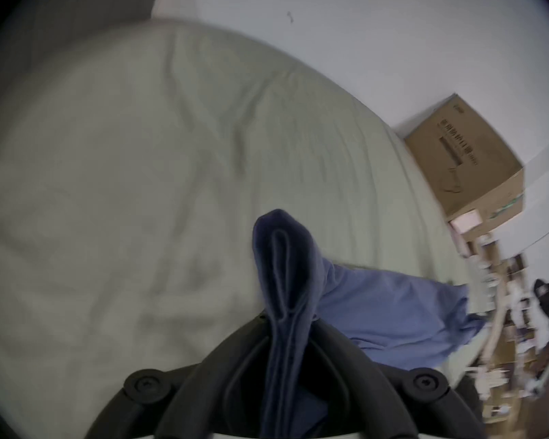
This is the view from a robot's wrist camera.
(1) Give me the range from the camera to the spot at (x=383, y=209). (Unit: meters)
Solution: 0.319
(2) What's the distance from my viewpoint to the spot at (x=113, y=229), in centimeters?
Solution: 11.9
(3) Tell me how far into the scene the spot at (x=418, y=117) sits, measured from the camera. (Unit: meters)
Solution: 0.841
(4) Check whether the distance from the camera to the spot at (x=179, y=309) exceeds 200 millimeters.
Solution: no
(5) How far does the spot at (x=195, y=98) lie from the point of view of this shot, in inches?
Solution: 9.0
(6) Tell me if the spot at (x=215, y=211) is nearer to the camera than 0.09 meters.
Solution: no
